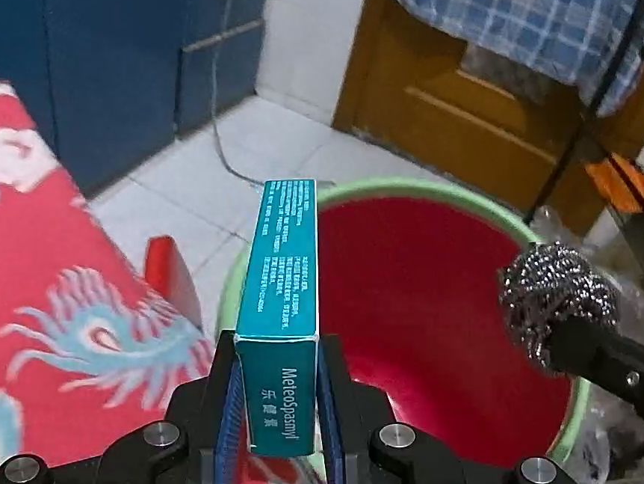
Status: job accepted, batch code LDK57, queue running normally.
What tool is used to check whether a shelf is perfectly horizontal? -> A spirit level
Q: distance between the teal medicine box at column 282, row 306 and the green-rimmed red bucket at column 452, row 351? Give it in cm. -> About 35.5 centimetres, straight-line.
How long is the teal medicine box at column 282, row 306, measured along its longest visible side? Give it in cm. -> It comes to about 8.3 centimetres.
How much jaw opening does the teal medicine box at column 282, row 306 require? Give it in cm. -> About 1.7 centimetres, judging by the image.
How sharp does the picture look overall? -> Somewhat soft and grainy
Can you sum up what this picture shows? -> A black gripper holds a small box with printed text over a round tub, with patterned fabric to the left and a tiled floor and wooden door behind.
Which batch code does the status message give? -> LDK57
